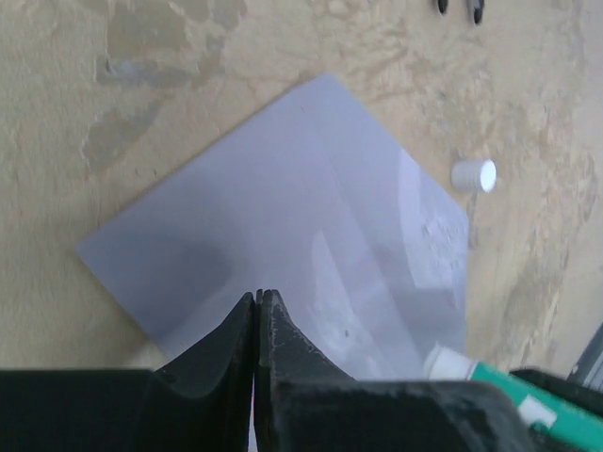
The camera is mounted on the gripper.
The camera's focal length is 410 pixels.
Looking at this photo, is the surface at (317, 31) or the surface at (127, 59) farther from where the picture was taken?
surface at (317, 31)
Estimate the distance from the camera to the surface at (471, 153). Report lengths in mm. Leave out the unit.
286
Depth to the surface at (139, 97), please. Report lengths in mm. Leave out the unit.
138
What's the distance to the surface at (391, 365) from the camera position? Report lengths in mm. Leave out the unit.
241
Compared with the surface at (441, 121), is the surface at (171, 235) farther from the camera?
nope
